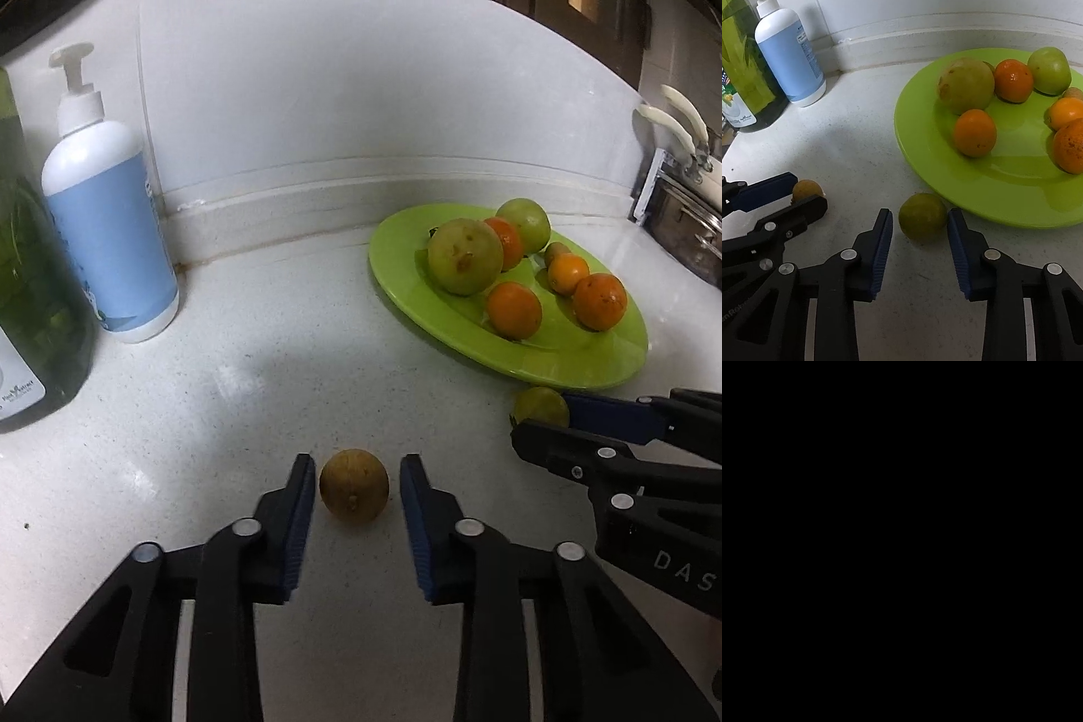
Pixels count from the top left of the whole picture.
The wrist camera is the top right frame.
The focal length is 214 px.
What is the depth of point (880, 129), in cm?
20.1
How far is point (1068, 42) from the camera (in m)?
0.210
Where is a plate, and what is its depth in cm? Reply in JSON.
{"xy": [1017, 196], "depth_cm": 12.3}
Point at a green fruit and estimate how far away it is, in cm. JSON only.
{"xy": [923, 217], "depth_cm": 11.3}
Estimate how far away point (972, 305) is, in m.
0.100
